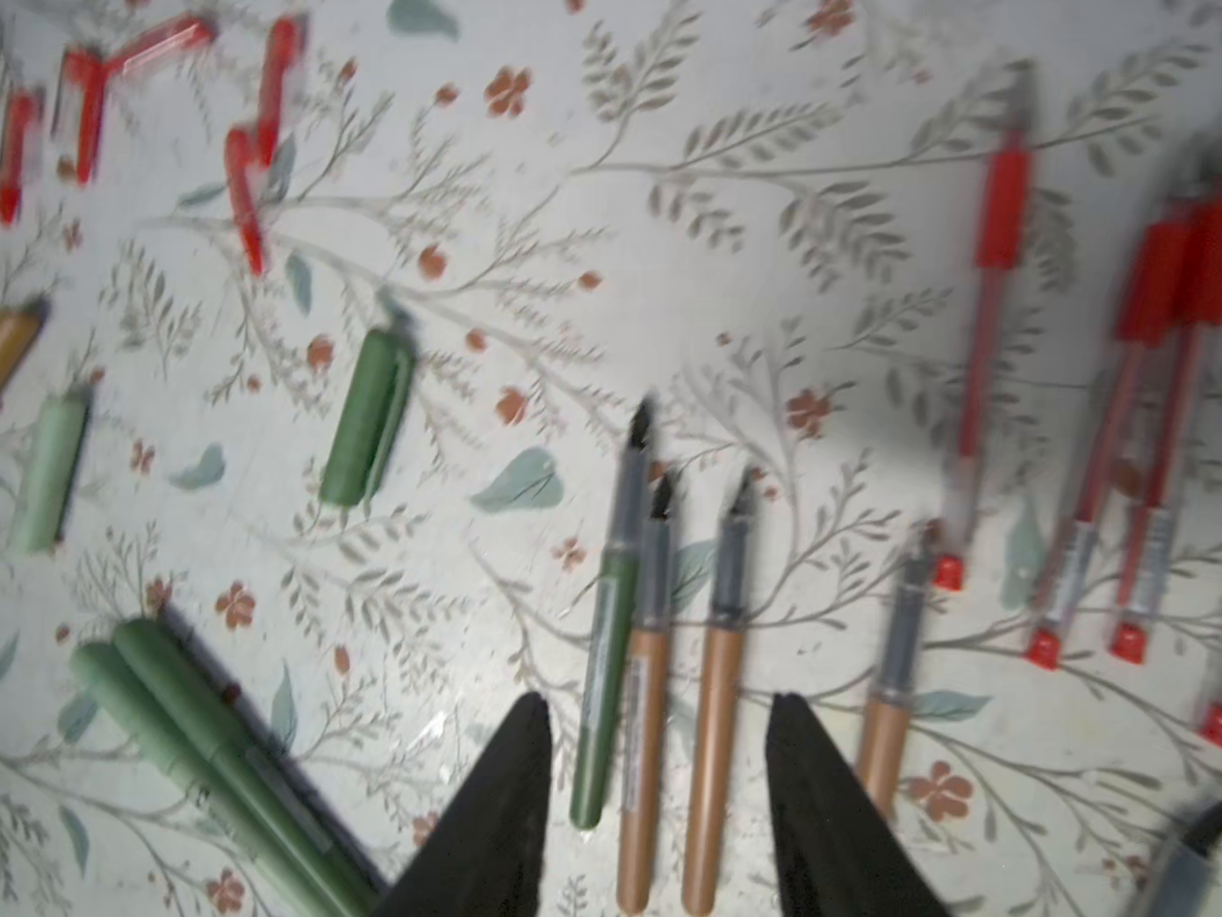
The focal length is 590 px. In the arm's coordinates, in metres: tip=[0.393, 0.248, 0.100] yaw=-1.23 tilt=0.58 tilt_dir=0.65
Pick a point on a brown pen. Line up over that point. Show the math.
Brown pen: at (725, 628)
Going straight down, the gripper lands at: (724, 604)
Gap right in the image ≈ 0.000 m
Gap up in the image ≈ -0.006 m
Image right, in the arm's axes = (cos(yaw), sin(yaw)) = (cos(-1.23), sin(-1.23)) = (0.334, -0.942)
Image up, in the arm's axes = (-sin(yaw), cos(yaw)) = (0.942, 0.334)
Move = gap right * image right + gap up * image up = 0.000 * (0.334, -0.942) + (-0.006) * (0.942, 0.334) = (-0.006, -0.002) m
Goal = tip + move = (0.393, 0.248) + (-0.006, -0.002) = (0.387, 0.246) m
Distance to move = sqrt((-0.006)^2 + (-0.002)^2) = 0.006 m
Lined up before the move (within 0.02 m)? 0.006 < 0.02, so yes
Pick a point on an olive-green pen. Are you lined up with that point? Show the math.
Olive-green pen: at (620, 559)
Going straight down, the gripper lands at: (724, 604)
Gap right in the image ≈ -0.031 m
Gap up in the image ≈ 0.011 m
Image right, in the arm's axes = (cos(yaw), sin(yaw)) = (cos(-1.23), sin(-1.23)) = (0.334, -0.942)
Image up, in the arm's axes = (-sin(yaw), cos(yaw)) = (0.942, 0.334)
Move = gap right * image right + gap up * image up = -0.031 * (0.334, -0.942) + 0.011 * (0.942, 0.334) = (0.000, 0.033) m
Goal = tip + move = (0.393, 0.248) + (0.000, 0.033) = (0.393, 0.281) m
Distance to move = sqrt(0.000^2 + 0.033^2) = 0.033 m
Lined up (within 0.02 m)? 0.033 >= 0.02, so no
